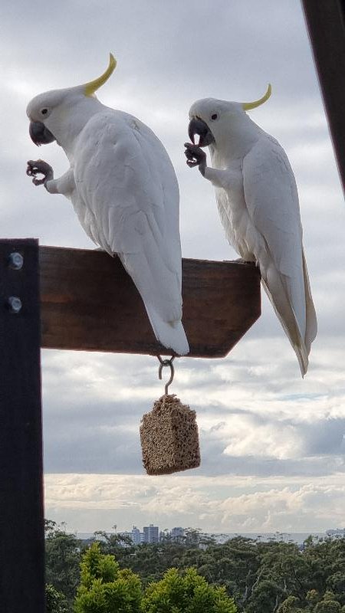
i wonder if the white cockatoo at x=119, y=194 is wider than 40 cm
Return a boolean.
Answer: false
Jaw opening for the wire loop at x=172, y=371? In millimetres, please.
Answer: I'd estimate 23 mm.
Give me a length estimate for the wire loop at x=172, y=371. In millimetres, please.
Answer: I'd put the wire loop at x=172, y=371 at 50 mm.
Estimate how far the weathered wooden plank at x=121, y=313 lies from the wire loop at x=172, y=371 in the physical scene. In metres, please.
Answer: About 0.110 m.
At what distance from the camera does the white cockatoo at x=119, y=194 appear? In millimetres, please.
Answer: About 1792 mm.
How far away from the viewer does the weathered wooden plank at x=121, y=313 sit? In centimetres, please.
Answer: Close to 173.5 cm.
